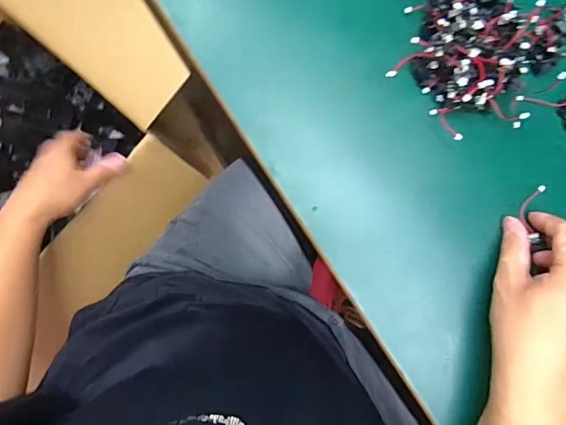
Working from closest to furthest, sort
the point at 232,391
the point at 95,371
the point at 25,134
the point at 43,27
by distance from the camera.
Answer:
1. the point at 232,391
2. the point at 95,371
3. the point at 43,27
4. the point at 25,134

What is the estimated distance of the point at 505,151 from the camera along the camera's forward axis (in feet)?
1.310

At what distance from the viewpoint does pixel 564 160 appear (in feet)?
1.304

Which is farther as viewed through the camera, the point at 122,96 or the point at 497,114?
the point at 122,96

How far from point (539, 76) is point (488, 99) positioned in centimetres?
6.2

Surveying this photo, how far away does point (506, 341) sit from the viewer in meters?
0.355

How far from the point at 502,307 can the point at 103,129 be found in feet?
2.105

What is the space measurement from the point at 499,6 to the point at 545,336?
0.936 ft

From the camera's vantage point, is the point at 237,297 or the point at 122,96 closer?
the point at 237,297

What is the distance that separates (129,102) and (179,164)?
10.5 cm

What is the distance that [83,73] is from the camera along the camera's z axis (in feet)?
1.881

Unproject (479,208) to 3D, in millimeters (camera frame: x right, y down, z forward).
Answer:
(184, -4, 408)

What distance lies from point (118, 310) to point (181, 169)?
0.216m

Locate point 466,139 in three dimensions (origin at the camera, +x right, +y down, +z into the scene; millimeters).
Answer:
(172, -69, 407)

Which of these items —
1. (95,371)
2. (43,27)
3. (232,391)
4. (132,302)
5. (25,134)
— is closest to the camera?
(232,391)

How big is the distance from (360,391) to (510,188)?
0.752 feet

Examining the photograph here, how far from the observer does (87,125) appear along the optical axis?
0.728 metres

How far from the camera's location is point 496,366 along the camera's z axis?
1.183 ft

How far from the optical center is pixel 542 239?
38.8 centimetres

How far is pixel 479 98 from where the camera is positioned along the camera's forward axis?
0.396 metres

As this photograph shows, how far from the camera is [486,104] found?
39.5 centimetres

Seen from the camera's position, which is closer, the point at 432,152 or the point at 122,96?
the point at 432,152

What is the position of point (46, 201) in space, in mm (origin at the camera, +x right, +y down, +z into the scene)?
(-264, -13, 486)
